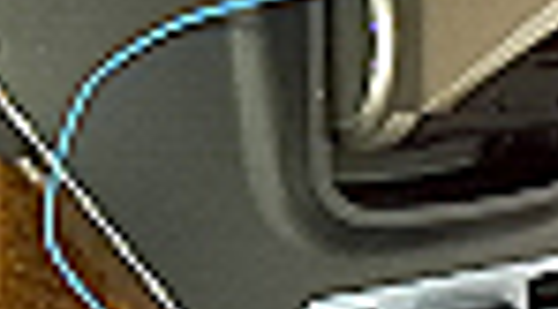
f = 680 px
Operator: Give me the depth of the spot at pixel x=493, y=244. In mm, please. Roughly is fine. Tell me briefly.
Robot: Close to 463mm.
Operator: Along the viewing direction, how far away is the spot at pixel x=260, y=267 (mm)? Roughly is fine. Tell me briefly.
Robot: I'd estimate 398mm.
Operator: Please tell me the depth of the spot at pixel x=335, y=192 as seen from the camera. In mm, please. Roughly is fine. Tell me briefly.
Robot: That's 389mm.
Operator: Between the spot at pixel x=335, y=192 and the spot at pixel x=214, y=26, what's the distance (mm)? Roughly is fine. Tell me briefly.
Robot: 114mm
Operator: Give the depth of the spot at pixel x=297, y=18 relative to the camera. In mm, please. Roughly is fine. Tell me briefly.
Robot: Roughly 368mm.
